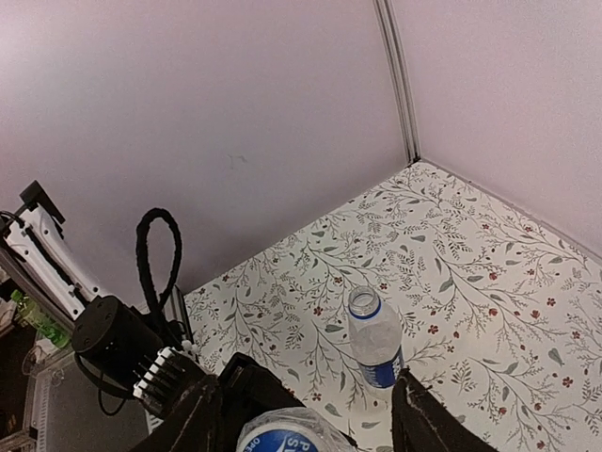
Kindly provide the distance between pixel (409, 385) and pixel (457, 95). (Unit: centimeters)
69.1 centimeters

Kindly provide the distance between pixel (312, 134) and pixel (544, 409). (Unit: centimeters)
69.6 centimeters

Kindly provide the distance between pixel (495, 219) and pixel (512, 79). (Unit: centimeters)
28.4 centimeters

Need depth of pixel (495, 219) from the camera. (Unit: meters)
0.582 meters

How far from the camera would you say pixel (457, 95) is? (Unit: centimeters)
60.4 centimeters

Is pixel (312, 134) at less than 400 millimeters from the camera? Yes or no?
no

